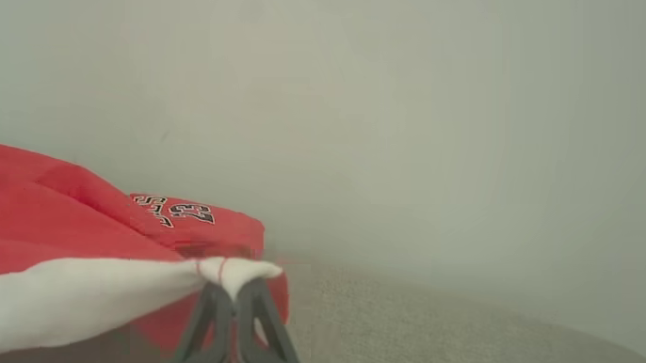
| camera proximity point (446, 92) vs point (8, 128) | Point (446, 92) |
| lens-to-pale wall at pixel (401, 44) distance | 425 millimeters |
| distance from the pale wall at pixel (401, 44) to point (366, 130) | 76 millimeters |
